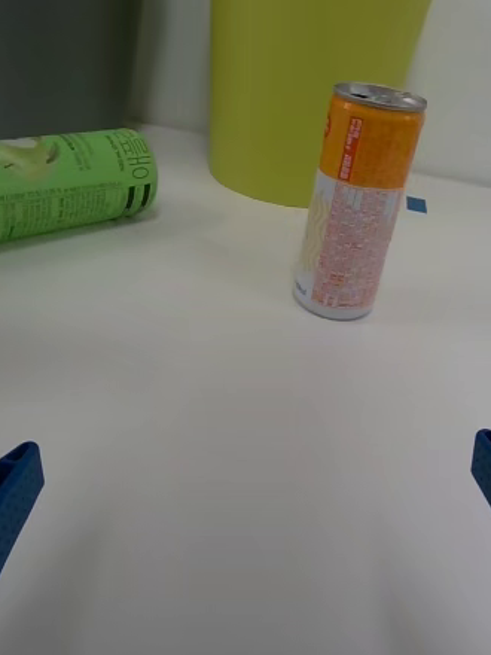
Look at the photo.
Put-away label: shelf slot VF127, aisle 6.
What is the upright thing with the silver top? A drink can.
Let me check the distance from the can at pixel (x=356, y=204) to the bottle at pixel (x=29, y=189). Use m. 0.203
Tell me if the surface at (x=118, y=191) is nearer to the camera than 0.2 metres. Nope
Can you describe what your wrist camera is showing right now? I'm looking at a white surface with a green container lying on its side at the left and an orange and white can standing upright at the right. Behind them is a large yellow-green rounded object, with a dark grey area at the upper left. The blue tips of my gripper show at the left and right edges.
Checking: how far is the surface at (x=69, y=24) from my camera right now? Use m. 0.472
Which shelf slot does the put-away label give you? The label gives shelf slot VF127.
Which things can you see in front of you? I can see an orange and white can, a green container on its side, a large yellow-green rounded object, a small blue square and my blue gripper tips.
